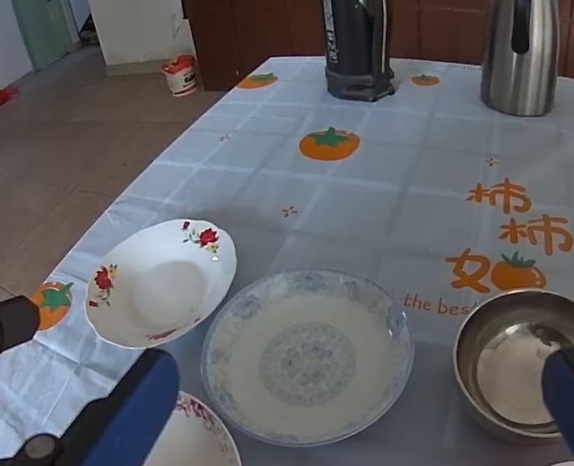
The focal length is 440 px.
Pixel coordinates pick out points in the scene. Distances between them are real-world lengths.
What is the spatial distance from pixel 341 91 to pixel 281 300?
0.459 meters

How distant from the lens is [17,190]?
2.595 meters

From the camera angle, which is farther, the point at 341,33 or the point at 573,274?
the point at 341,33

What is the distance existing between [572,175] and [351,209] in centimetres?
30.2

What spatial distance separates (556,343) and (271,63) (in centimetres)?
85.3

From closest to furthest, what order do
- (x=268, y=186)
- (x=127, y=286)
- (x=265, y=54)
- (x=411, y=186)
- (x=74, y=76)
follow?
(x=127, y=286), (x=411, y=186), (x=268, y=186), (x=265, y=54), (x=74, y=76)

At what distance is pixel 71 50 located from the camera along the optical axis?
566.8 centimetres

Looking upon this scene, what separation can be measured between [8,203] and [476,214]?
2906 millimetres

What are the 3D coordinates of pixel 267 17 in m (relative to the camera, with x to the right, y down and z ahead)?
(-0.161, -1.334, 2.498)

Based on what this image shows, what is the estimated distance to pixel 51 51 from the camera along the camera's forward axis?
210.24 inches

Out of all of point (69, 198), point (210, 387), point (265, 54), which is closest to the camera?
point (210, 387)

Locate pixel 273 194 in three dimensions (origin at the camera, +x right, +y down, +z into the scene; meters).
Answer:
(-0.018, -0.050, 0.564)

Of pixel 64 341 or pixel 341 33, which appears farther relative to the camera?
pixel 341 33

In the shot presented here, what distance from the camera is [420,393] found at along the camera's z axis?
325mm

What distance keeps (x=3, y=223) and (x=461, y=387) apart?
9.170 ft

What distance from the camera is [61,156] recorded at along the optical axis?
2795 millimetres

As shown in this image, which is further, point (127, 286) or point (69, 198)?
point (69, 198)

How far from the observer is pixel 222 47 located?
2.786 metres

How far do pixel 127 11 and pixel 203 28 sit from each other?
1258mm

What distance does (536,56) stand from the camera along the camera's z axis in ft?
1.785

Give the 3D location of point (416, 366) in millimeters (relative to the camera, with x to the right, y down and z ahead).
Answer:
(106, 113, 345)

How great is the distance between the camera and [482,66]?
640 millimetres

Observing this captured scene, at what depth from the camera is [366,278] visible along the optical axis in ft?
1.408
